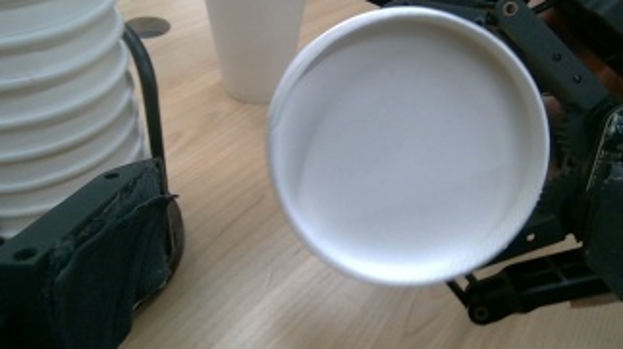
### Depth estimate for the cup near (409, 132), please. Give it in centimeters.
About 9.6 centimeters

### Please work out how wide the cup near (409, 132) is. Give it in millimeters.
About 60 millimeters

